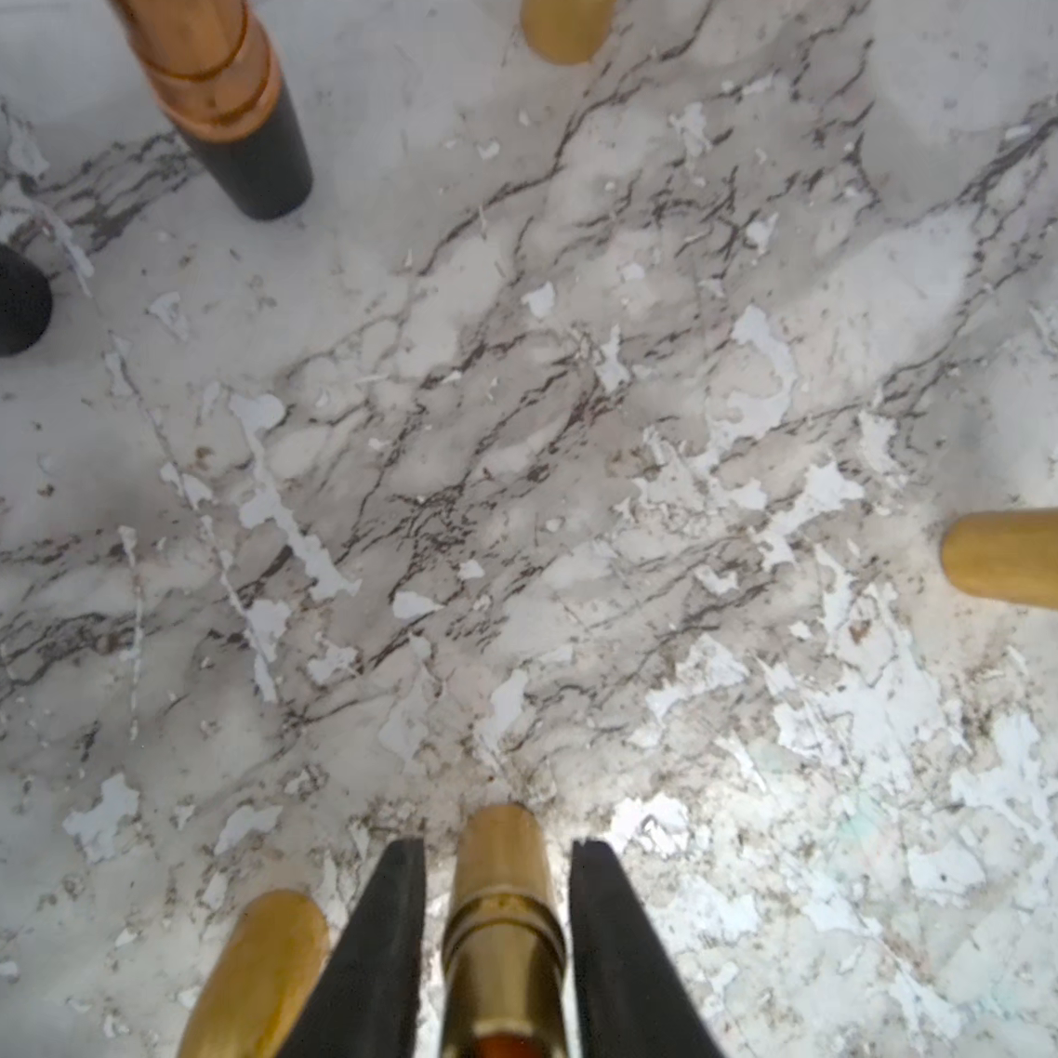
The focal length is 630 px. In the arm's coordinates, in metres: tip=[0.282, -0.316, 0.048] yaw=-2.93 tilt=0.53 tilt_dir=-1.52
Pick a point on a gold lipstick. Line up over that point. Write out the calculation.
Gold lipstick: at (503, 916)
Spot straight below the gripper: (491, 864)
Gap right in the picture ≈ 0.001 m
Gap up in the picture ≈ -0.004 m
Picture right, in the arm's axes = (cos(yaw), sin(yaw)) = (cos(-2.93), sin(-2.93)) = (-0.978, -0.210)
Picture up, in the arm's axes = (-sin(yaw), cos(yaw)) = (0.210, -0.978)
Move = gap right · picture right + gap up · picture up = 0.001 · (-0.978, -0.210) + (-0.004) · (0.210, -0.978) = (-0.002, 0.004) m
Goal = tip + move = (0.282, -0.316) + (-0.002, 0.004) = (0.280, -0.312) m
Length of the move = √((-0.002)² + 0.004²) = 0.004 m
Lined up before the move (within 0.02 m)? 0.004 < 0.02, so yes
